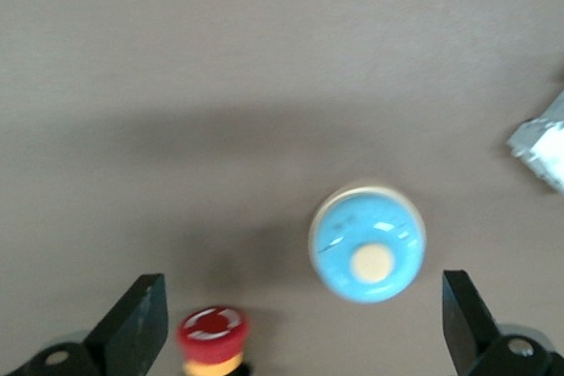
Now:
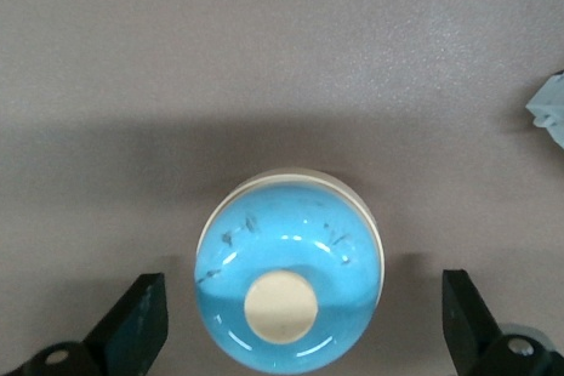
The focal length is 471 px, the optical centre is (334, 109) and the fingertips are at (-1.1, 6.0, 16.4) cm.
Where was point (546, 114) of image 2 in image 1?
[518, 149]
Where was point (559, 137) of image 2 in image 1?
[526, 163]
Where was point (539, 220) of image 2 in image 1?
[515, 210]
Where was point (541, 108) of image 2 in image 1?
[515, 144]
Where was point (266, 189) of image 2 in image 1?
[355, 198]
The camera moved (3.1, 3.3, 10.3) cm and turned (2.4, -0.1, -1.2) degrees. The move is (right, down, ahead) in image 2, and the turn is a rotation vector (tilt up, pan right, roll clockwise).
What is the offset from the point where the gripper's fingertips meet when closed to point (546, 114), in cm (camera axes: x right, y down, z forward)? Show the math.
In image 1: (518, 149)
Lens distortion: small
Corrected for the turn = (518, 149) rotated by (-2.4, 0.1, 1.2) degrees = (519, 173)
Parallax in y = 173 − 114 = 59 px
Pixels from centre = 173 − 109 = 64 px
Depth = (focal length × move down − pixels from centre × move ahead) / parallax = (471 × 3.3 − 64 × 10.3) / 59 = (1554.3 − 659.2) / 59 = 895.1 / 59 = 15.2 cm
Right of the camera = (x − centre x) × depth / focal length = (546 − 334) × 15.2 / 471 = 6.8 cm
Down from the camera = (y − centre y) × depth / focal length = (114 − 109) × 15.2 / 471 = 0.2 cm
Offset = (right, down, depth) − fingertips = (6.8, 0.2, 15.2) − (-1.1, 6.0, 16.4) = (7.9, -5.8, -1.2) cm
Between the fingers? no
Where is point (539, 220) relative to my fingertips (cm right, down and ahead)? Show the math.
In image 1: (515, 210)
Lens distortion: small
Corrected for the turn = (515, 210) rotated by (-2.4, 0.1, 1.2) degrees = (515, 235)
Parallax in x = 515 − 539 = -24 px
Pixels from centre = 515 − 334 = 181 px
Depth = (focal length × move right − pixels from centre × move ahead) / parallax = (471 × 3.1 − 181 × 10.3) / (-24) = (1460.1 − 1864.3) / (-24) = -404.2 / (-24) = 16.8 cm
Right of the camera = (x − centre x) × depth / focal length = (539 − 334) × 16.8 / 471 = 7.3 cm
Down from the camera = (y − centre y) × depth / focal length = (220 − 109) × 16.8 / 471 = 4.0 cm
Offset = (right, down, depth) − fingertips = (7.3, 4.0, 16.8) − (-1.1, 6.0, 16.4) = (8.4, -2.0, 0.4) cm
Between the fingers? no
